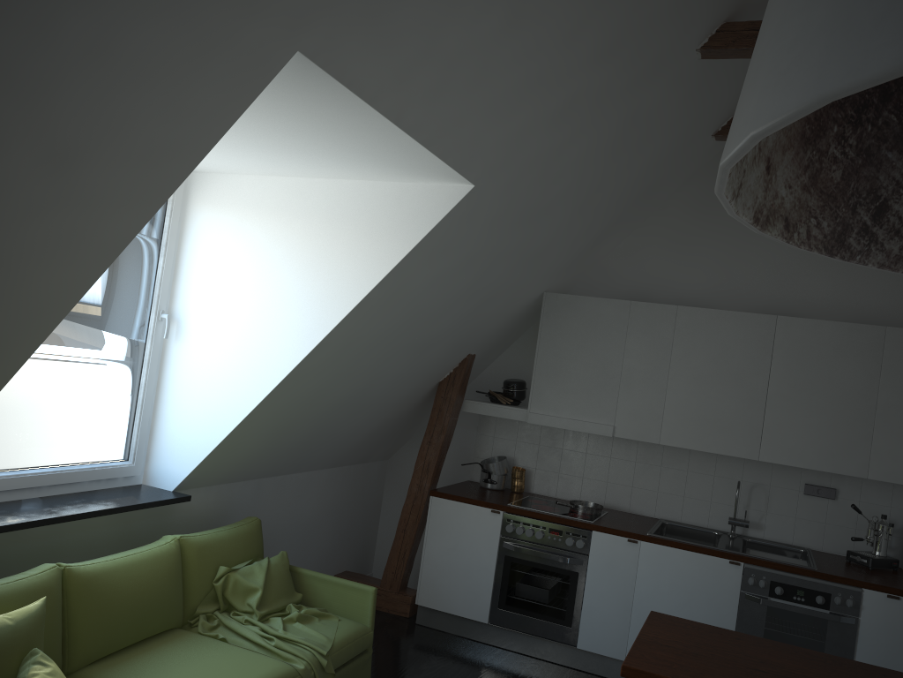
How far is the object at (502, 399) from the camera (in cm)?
567.8
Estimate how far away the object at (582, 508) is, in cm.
531.5
